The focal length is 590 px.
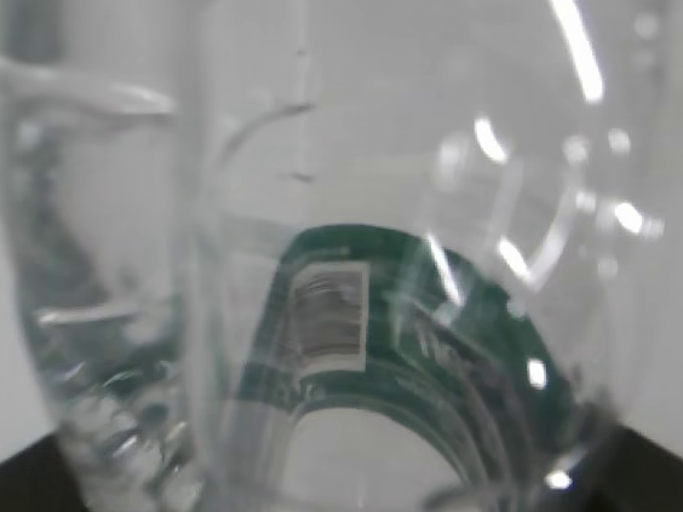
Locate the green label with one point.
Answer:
[434, 318]

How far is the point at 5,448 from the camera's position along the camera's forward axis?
370 mm

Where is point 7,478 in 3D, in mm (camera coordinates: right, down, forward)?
(-38, 25, 69)

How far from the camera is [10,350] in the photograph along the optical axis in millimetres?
368

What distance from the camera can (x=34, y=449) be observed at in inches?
3.00

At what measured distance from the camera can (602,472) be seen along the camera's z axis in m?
0.07

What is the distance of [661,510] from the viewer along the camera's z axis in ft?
0.21

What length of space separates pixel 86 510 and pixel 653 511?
0.06 m

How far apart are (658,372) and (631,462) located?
8.21 inches

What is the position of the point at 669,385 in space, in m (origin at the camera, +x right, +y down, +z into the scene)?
(0.137, 0.054, 0.255)

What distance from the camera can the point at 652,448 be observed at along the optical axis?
0.08 meters

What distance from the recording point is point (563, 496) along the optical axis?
78mm

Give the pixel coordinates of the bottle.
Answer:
(314,196)

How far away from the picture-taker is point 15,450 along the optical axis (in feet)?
1.25
